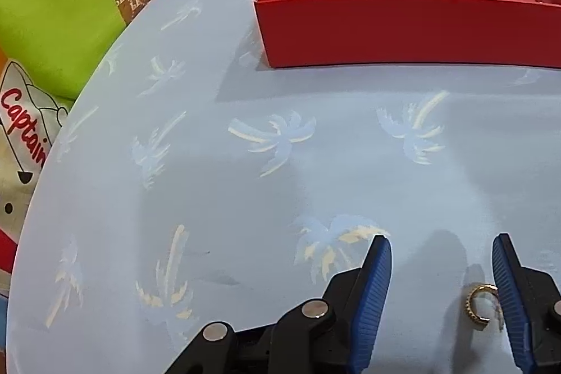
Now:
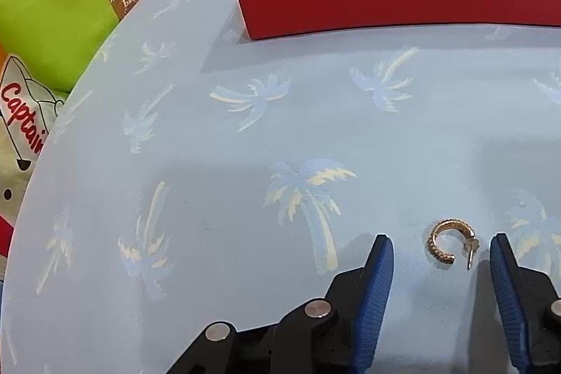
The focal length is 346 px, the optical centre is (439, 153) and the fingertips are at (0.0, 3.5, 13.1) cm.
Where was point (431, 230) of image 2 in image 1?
[467, 292]
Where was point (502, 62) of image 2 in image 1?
[531, 111]
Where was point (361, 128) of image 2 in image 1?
[392, 181]
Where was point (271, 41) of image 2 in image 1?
[291, 71]
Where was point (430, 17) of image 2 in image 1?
[459, 57]
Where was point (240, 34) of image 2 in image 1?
[257, 58]
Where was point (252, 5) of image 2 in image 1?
[273, 33]
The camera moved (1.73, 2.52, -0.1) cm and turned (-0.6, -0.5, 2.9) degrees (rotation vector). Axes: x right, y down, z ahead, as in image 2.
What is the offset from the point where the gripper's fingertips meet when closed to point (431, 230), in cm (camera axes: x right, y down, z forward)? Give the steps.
Match in image 1: (467, 292)
Lens distortion: too large to triangulate
Estimated depth ≈ 13.5 cm
Right of the camera = (x − centre x) × depth / focal length = (431 − 439) × 13.5 / 346 = -0.3 cm
Down from the camera = (y − centre y) × depth / focal length = (230 − 153) × 13.5 / 346 = 3.0 cm
Offset = (right, down, depth) − fingertips = (-0.3, 3.0, 13.5) − (0.0, 3.5, 13.1) = (-0.3, -0.5, 0.4) cm
Would the fingertips close on that exact spot? maybe
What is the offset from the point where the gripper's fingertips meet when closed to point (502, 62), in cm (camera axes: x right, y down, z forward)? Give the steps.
Match in image 1: (531, 111)
Lens distortion: small
With the camera's turn undone = (531, 111) rotated by (0.6, 0.5, -2.9) degrees = (532, 103)
Shift in y = 103 − 62 = 41 px
Pixels from centre = 103 − 153 = -50 px
Depth = (focal length × move down − pixels from centre × move ahead) / shift = (346 × 2.52 − (-50) × (-0.1)) / 41 = (871.92 − 5) / 41 = 866.92 / 41 = 21.1 cm
Right of the camera ≈ 3.9 cm
Down from the camera ≈ -5.7 cm
Offset = (right, down, depth) − fingertips = (3.9, -5.7, 21.1) − (0.0, 3.5, 13.1) = (3.9, -9.2, 8.0) cm
Would the fingertips close on that exact spot? no
